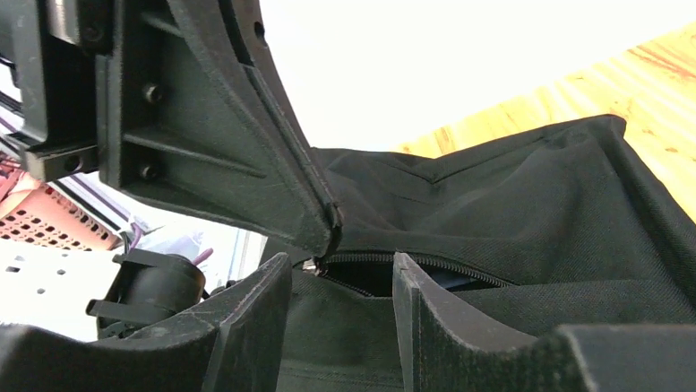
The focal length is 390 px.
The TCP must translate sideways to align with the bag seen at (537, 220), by 4.5 inches to the right.
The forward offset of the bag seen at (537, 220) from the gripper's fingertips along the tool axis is 2.6 inches.
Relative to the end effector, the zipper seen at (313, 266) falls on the left.
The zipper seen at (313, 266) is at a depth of 7.1 inches.
